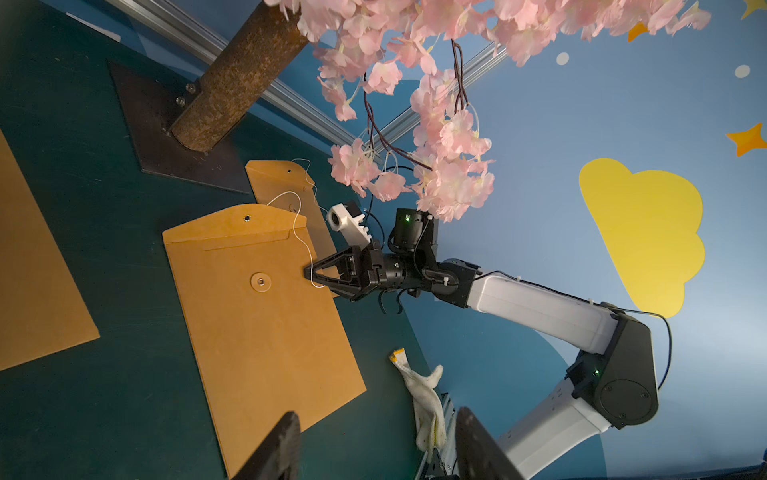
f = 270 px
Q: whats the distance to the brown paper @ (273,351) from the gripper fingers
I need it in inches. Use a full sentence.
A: The distance from the fingertips to the brown paper @ (273,351) is 11.4 inches.
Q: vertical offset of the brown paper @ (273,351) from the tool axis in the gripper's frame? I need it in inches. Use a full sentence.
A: For the arm to point straight at the brown paper @ (273,351), its up/down shift in gripper coordinates is 6.4 inches down.
